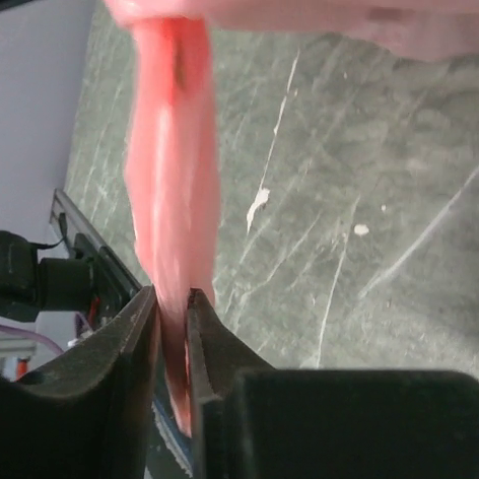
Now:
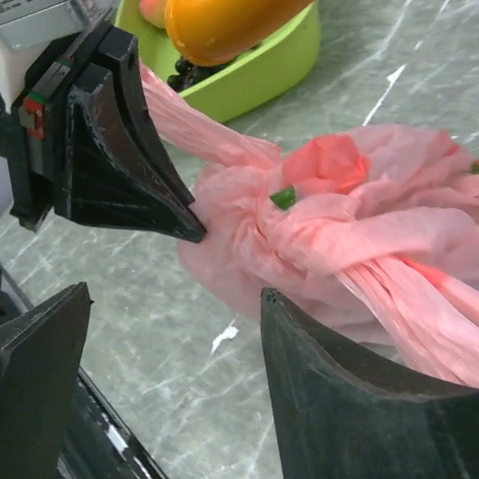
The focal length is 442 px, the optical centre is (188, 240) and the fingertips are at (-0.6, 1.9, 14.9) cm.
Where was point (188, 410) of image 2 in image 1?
[238, 311]
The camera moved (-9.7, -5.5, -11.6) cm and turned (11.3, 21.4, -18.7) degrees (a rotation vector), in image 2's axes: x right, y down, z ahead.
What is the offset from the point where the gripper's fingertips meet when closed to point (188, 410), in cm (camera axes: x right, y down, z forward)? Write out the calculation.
Same point in image 1: (238, 311)
Lens distortion: small
Without the rotation = (238, 311) rotated by (-11.3, -21.4, 18.7) degrees = (27, 394)
Shift in x = 27 - 188 = -161 px
Pixels from centre = 27 - 188 = -161 px
Depth = (focal length * move right - pixels from centre * move ahead) / shift = (442 * (-9.7) - (-161) * (-11.6)) / (-161) = (-4287.4 - 1867.6) / (-161) = -6155 / (-161) = 38.2 cm
Right of the camera = (x - centre x) * depth / focal length = (188 - 188) * 38.2 / 442 = 0.0 cm
Down from the camera = (y - centre y) * depth / focal length = (410 - 240) * 38.2 / 442 = 14.7 cm
Offset = (right, down, depth) - fingertips = (0.0, 14.7, 38.2) - (-0.6, 1.9, 14.9) = (0.6, 12.8, 23.3) cm
Between the fingers? no
